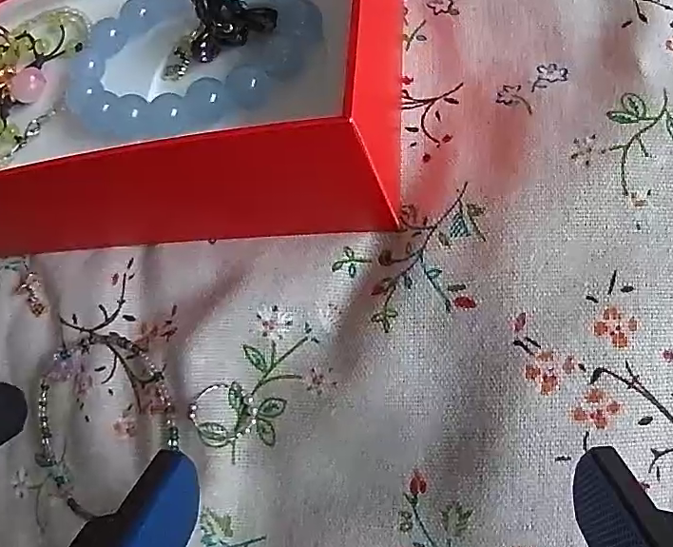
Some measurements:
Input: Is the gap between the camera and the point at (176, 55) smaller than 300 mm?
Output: Yes
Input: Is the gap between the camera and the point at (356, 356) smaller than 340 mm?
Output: Yes
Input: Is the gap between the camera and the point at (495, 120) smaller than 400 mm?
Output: Yes
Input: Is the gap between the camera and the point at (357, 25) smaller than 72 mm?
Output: No
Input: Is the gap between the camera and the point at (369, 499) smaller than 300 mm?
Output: Yes
